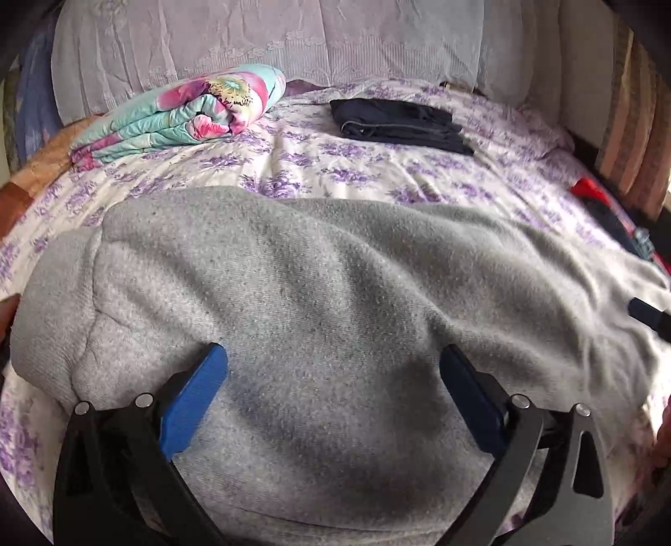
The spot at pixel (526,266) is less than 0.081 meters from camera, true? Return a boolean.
false
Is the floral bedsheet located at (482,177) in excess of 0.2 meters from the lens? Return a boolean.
true
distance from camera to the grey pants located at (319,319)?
roughly 0.110 meters
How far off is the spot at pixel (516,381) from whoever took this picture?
roughly 0.096 meters
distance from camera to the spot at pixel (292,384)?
roughly 0.095 meters
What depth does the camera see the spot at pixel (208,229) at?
roughly 0.100 meters
